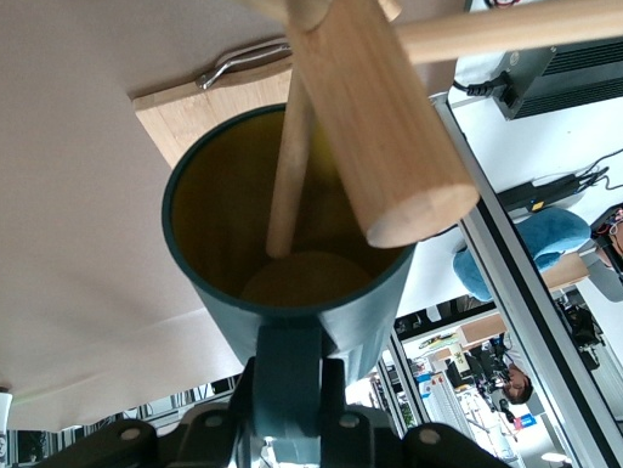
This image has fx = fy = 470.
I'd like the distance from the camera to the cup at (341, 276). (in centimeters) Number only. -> 21.6
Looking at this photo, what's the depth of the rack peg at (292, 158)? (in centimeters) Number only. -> 14.1
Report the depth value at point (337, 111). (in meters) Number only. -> 0.098
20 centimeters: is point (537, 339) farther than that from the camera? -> yes
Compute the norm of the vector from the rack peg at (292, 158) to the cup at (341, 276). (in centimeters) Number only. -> 8.8
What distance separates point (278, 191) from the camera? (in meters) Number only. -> 0.154
